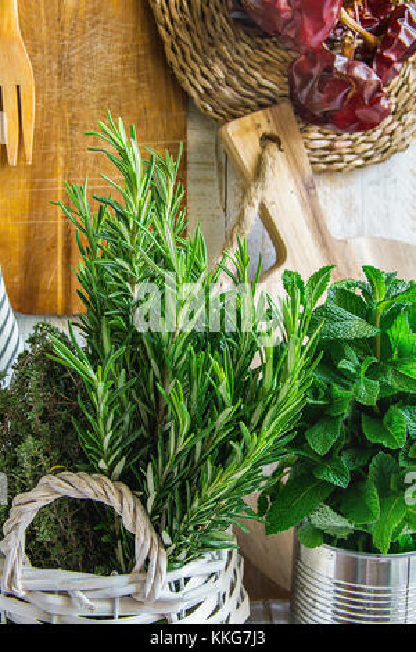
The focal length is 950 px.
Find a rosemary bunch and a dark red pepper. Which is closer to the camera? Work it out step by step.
Rosemary bunch: pixel (179, 355), depth ≈ 46.3 cm
Dark red pepper: pixel (337, 92), depth ≈ 62.4 cm
Compare the depths: 46.3 < 62.4
Answer: rosemary bunch
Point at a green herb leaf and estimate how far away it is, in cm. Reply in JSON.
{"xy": [343, 323], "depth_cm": 51.2}
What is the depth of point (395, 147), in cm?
69.6
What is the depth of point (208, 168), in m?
0.695
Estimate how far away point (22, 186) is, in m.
0.658
